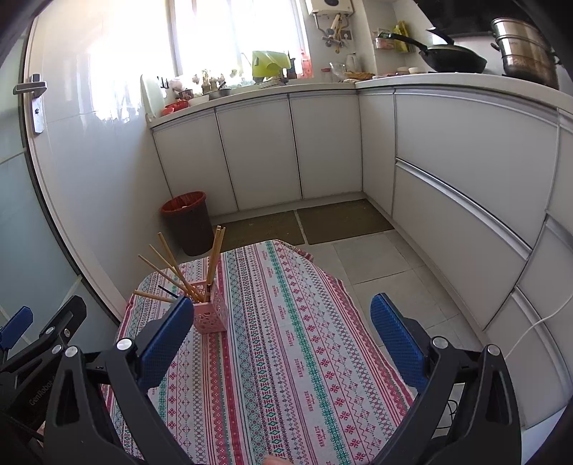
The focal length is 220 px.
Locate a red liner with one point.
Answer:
(173,205)

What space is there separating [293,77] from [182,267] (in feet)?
5.13

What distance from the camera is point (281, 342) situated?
1.363ft

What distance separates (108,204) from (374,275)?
1137mm

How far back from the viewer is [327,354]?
0.38 meters

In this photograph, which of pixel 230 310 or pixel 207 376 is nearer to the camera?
pixel 207 376

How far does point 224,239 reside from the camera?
50.35 inches

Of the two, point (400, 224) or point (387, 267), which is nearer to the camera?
point (387, 267)

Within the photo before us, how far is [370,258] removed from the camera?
96.7 centimetres

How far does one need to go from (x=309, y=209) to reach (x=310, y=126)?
53.3 centimetres

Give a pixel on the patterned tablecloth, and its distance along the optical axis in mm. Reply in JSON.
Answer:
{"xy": [287, 340], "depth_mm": 419}

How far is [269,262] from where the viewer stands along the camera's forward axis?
635 millimetres

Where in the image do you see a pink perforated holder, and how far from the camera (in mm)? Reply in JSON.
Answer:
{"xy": [210, 315], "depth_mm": 422}

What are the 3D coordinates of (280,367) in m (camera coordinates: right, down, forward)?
(-0.004, 0.251, 0.367)

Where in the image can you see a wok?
[451, 59]

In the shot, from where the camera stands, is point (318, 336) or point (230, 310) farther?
point (230, 310)

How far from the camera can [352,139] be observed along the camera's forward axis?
1179 millimetres

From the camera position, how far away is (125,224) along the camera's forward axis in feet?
2.53

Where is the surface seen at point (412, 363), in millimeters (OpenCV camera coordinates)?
(50, 49, 64)

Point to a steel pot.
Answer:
(526, 54)

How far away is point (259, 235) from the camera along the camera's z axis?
49.56 inches

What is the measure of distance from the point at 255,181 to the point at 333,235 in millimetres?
552
